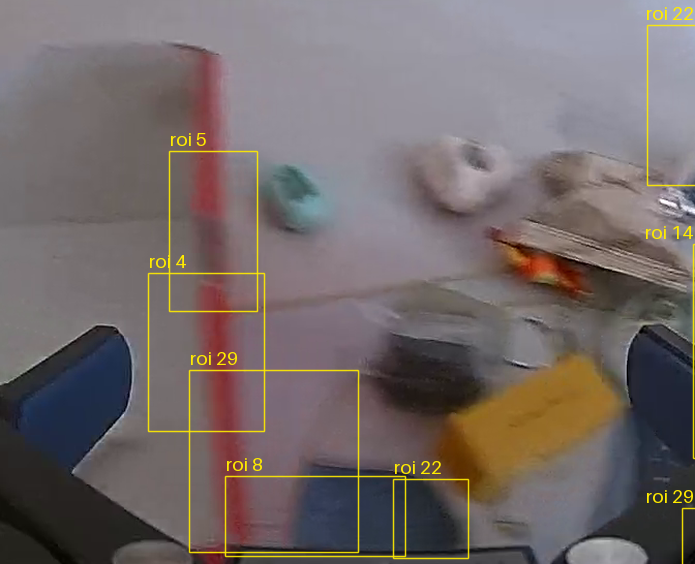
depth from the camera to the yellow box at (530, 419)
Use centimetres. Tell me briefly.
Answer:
The depth of the yellow box at (530, 419) is 30.8cm.
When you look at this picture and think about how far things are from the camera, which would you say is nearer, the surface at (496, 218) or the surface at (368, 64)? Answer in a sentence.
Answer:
Between the surface at (496, 218) and the surface at (368, 64), the one closer to the camera is the surface at (496, 218).
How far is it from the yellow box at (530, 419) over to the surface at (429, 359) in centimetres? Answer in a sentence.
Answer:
The vector from the yellow box at (530, 419) to the surface at (429, 359) has a length of 4.9cm.
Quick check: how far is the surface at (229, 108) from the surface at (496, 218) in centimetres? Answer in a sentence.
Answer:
The estimated distance from the surface at (496, 218) to the surface at (229, 108) is 17.1cm.
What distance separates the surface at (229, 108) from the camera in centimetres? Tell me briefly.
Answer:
The surface at (229, 108) lies at roughly 45.2cm from the camera.
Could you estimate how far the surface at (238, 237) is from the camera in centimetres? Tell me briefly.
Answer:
Measured from the camera, the surface at (238, 237) is 39.5cm away.
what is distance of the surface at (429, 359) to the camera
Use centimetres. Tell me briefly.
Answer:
The surface at (429, 359) appears at a camera distance of 32.2cm.
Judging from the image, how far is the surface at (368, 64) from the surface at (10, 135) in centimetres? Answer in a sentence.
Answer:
The 3D distance between the surface at (368, 64) and the surface at (10, 135) comes to 24.2cm.
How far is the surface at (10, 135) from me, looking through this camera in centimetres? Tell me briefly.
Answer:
The surface at (10, 135) appears at a camera distance of 33.5cm.
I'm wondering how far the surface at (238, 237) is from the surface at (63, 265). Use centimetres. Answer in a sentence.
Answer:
distance from the surface at (63, 265) to the surface at (238, 237) is roughly 9.1cm
